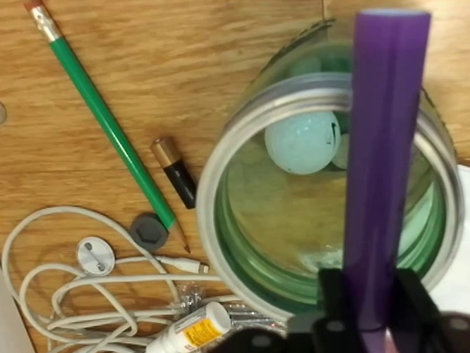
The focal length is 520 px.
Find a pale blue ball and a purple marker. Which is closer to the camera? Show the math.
Pale blue ball: pixel (302, 138), depth ≈ 28.0 cm
Purple marker: pixel (390, 30), depth ≈ 11.8 cm
Comparison: 11.8 < 28.0
Closer to the camera: purple marker
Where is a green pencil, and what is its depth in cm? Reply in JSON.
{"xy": [133, 164], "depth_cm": 33.8}
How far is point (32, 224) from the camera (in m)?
0.382
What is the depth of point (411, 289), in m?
0.151
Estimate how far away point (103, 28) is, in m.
0.308
